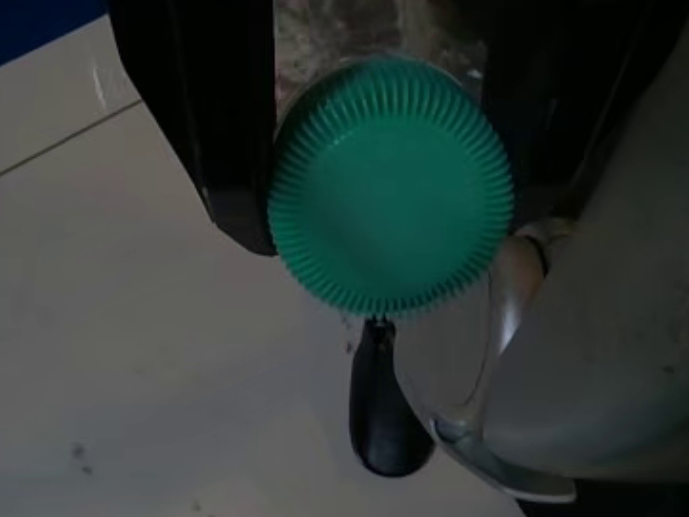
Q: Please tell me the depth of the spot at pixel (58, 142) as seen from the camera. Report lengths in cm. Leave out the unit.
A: 64.5
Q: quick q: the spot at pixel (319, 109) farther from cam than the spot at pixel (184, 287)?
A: no
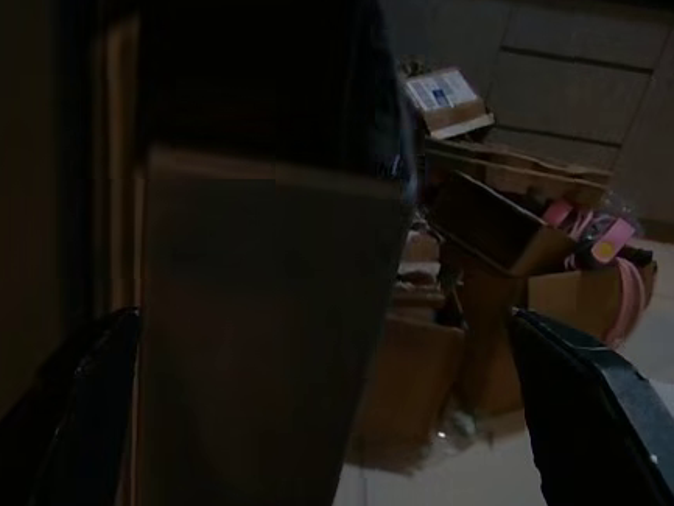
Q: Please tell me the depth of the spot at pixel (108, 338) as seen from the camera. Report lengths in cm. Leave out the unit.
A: 9.0
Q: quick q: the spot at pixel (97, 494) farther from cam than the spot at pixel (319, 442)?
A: no
